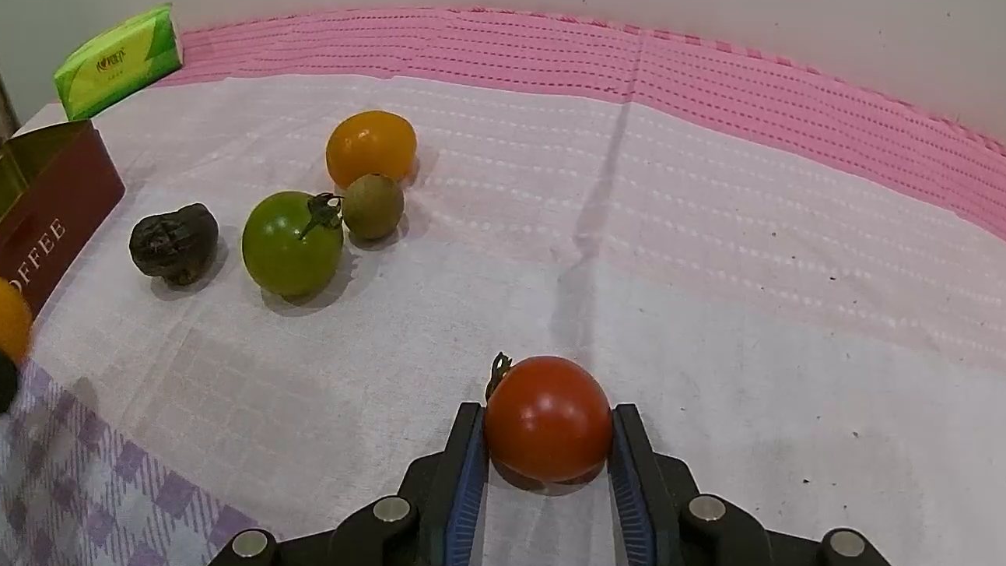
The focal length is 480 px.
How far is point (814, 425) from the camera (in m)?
0.129
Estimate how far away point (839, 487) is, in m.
0.115
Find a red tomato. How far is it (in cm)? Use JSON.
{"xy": [547, 417], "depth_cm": 10.3}
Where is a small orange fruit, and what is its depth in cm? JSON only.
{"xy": [374, 139], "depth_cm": 17.3}
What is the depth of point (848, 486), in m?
0.115
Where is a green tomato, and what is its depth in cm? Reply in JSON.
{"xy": [287, 262], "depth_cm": 13.5}
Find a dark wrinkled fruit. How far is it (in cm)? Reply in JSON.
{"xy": [175, 245], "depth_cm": 13.6}
